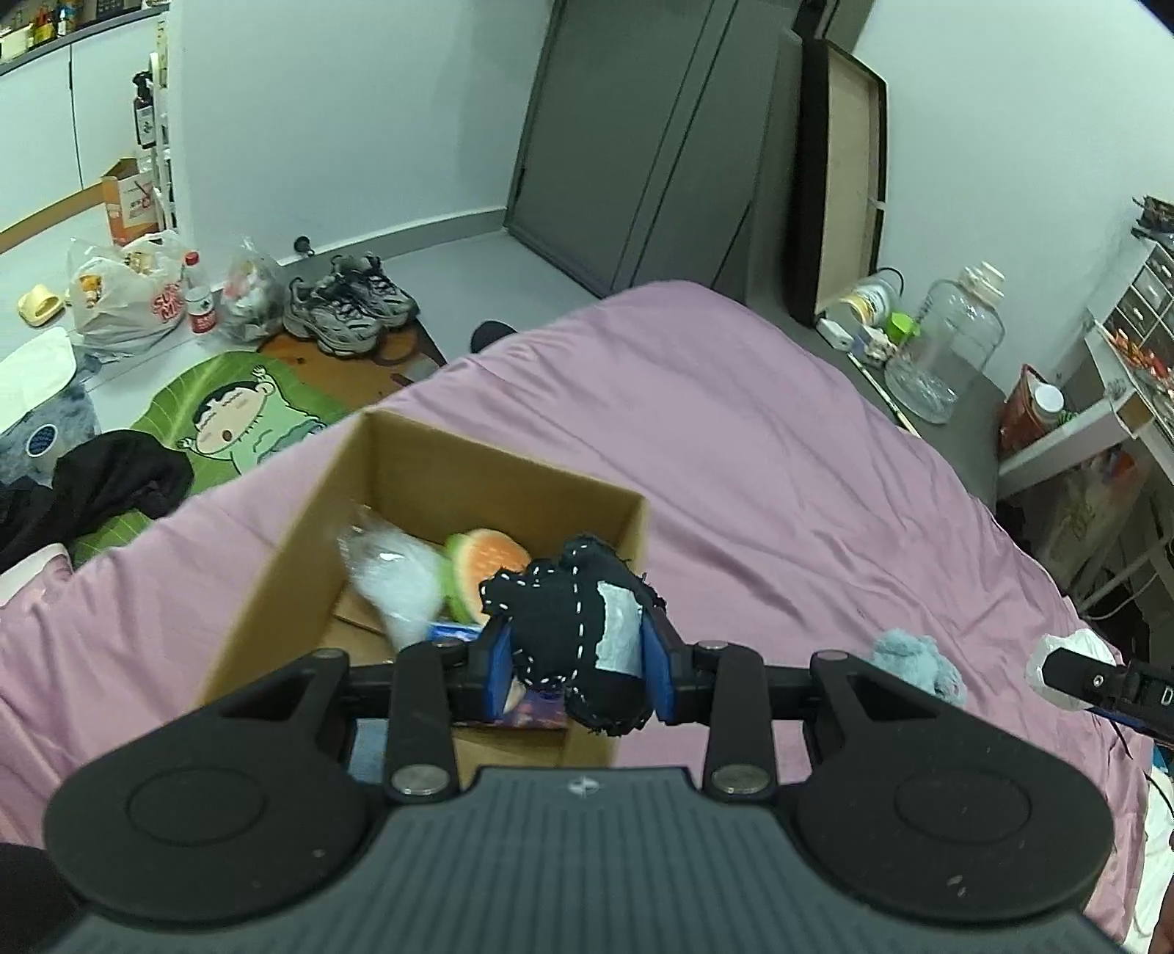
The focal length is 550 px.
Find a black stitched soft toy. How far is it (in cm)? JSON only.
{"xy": [572, 610], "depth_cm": 13.6}
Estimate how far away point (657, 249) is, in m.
1.221
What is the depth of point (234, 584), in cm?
27.1
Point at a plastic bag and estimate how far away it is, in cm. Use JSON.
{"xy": [250, 299], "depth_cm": 92.9}
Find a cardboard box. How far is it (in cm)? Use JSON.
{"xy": [438, 485], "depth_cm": 28.7}
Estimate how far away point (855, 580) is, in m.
0.377
